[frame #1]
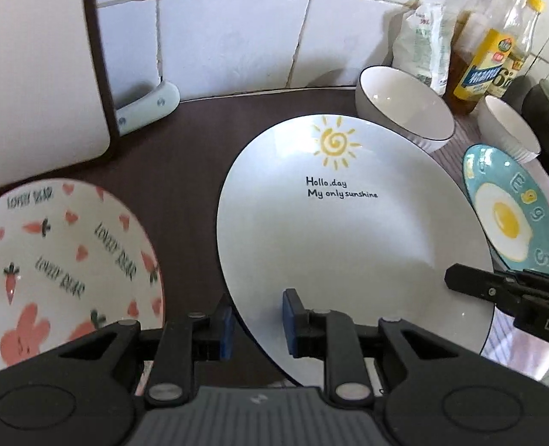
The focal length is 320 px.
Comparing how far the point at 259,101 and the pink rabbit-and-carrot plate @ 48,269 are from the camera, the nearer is the pink rabbit-and-carrot plate @ 48,269.
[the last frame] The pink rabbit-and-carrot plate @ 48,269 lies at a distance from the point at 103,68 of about six inches.
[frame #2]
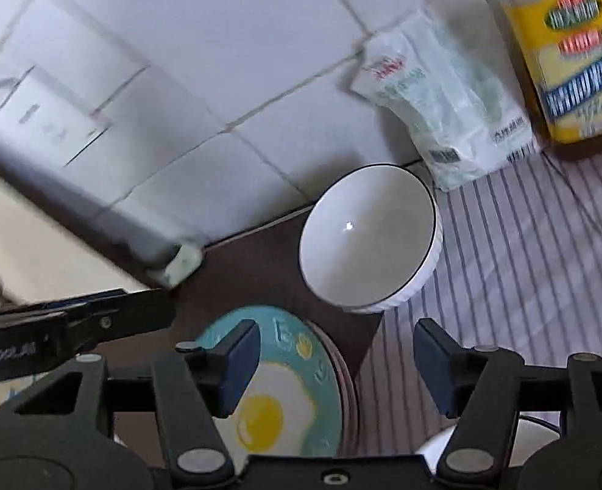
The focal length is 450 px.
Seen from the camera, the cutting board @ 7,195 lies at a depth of sixteen inches.
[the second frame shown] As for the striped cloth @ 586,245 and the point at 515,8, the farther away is the striped cloth @ 586,245.
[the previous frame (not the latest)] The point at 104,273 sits eight inches from the camera.
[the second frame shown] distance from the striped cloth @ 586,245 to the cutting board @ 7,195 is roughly twenty-one inches
